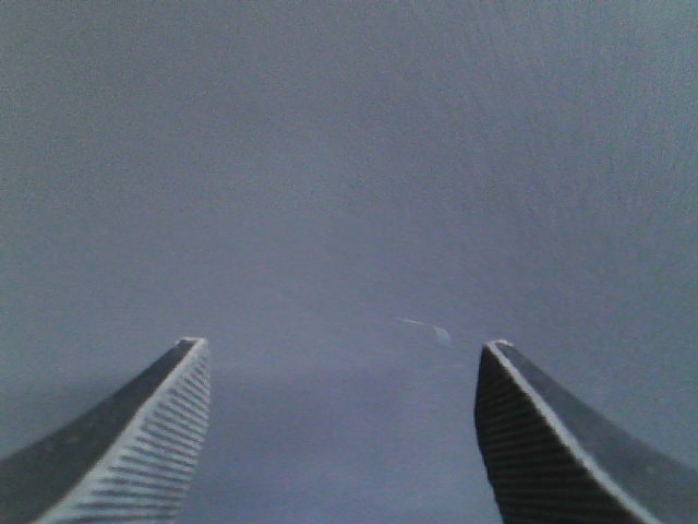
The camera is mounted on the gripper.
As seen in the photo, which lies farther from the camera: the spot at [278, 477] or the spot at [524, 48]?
spot at [278, 477]
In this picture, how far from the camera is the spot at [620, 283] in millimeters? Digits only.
206
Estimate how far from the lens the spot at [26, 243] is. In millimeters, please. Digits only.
216
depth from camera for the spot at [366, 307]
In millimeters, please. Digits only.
214
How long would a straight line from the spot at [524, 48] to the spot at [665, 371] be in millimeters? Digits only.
133
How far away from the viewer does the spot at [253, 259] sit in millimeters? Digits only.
212
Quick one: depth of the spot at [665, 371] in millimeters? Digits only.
207
